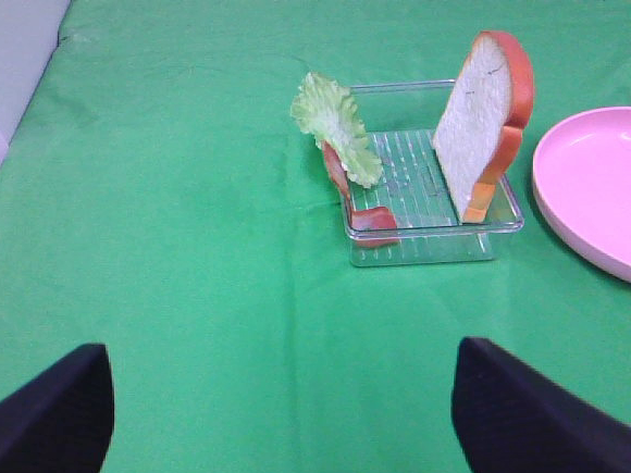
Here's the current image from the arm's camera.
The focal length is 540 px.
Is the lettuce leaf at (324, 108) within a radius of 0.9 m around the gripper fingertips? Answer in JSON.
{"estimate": true}
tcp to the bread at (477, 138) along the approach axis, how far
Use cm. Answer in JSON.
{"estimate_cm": 32.8}
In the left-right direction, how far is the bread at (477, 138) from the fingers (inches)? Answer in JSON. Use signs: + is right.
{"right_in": 6.4}
